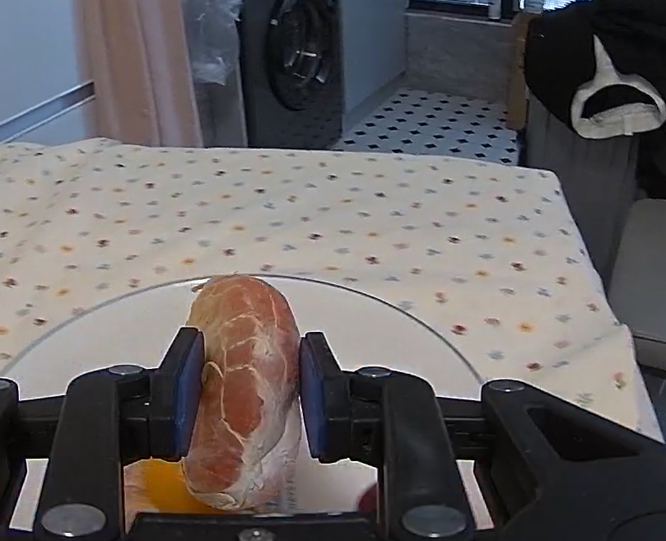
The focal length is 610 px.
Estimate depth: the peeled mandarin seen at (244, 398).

4.8 in

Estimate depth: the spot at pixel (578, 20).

38.6 in

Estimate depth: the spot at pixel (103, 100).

47.5 in

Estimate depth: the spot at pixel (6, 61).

38.2 in

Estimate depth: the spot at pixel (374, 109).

99.2 in

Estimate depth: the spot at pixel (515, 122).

91.2 in

